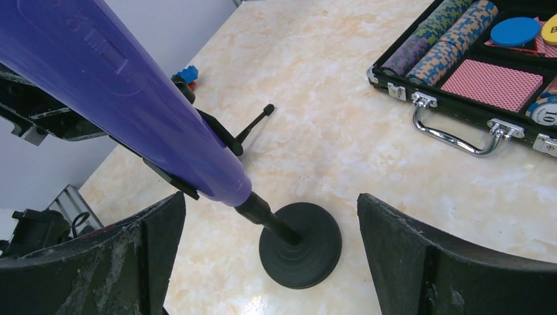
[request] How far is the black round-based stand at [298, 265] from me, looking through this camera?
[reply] Roughly 345 millimeters
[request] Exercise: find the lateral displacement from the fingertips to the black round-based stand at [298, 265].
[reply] Right by 28 millimeters
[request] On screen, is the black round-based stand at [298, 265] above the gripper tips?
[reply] No
